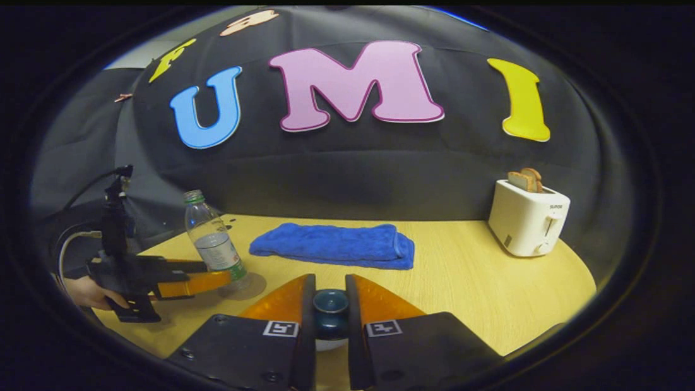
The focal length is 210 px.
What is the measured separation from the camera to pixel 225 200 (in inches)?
23.80

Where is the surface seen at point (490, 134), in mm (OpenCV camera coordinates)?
(338, -165, 366)

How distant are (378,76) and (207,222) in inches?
17.64

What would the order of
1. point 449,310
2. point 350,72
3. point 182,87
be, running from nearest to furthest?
point 449,310
point 350,72
point 182,87

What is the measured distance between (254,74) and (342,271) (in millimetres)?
566

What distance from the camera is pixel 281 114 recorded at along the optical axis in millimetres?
433

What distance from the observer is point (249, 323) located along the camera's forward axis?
2.43 inches

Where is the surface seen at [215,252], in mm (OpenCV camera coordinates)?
(-190, 94, 236)

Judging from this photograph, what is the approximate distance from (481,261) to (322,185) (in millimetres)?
426

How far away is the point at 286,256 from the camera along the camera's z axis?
0.393m

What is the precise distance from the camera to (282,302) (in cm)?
9.1

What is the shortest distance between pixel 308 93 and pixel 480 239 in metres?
0.556

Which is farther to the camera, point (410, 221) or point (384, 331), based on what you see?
point (410, 221)

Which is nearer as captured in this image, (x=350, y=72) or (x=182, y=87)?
(x=350, y=72)

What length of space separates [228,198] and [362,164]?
18.24 inches

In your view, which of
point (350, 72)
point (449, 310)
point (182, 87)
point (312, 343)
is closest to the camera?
point (312, 343)

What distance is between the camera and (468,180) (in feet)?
1.433

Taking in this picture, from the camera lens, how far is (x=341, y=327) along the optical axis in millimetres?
91

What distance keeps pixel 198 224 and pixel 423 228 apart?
0.485 meters

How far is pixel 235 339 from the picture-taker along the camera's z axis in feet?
0.158

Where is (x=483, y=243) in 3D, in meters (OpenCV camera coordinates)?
(0.318, 0.120, 0.380)

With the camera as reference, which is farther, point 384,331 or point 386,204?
point 386,204

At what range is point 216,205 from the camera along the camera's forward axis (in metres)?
0.630
